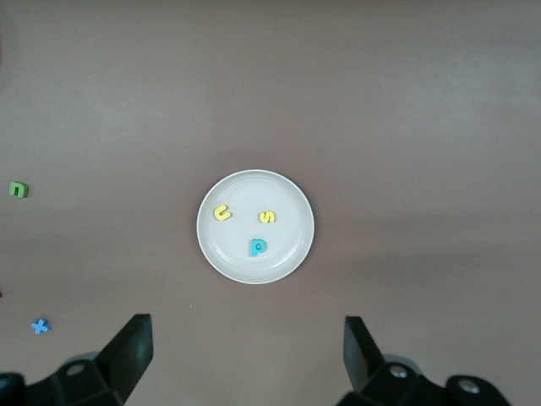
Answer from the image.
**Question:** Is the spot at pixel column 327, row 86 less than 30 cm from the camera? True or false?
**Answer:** false

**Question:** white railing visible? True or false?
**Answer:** false

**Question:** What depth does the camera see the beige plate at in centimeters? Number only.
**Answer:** 57.2

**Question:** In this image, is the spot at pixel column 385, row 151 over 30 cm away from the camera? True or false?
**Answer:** true

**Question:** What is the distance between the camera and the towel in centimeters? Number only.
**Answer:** no towel in view

